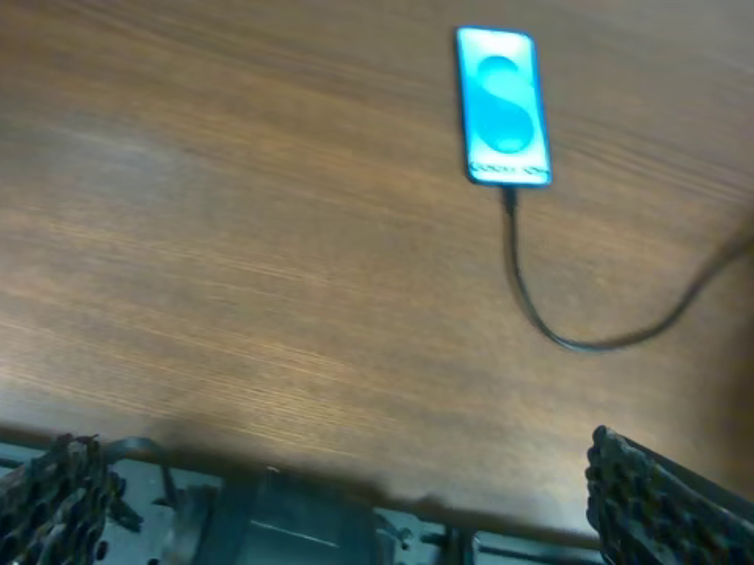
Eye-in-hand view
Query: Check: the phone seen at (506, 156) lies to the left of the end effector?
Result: No.
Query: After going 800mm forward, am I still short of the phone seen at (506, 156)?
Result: No.
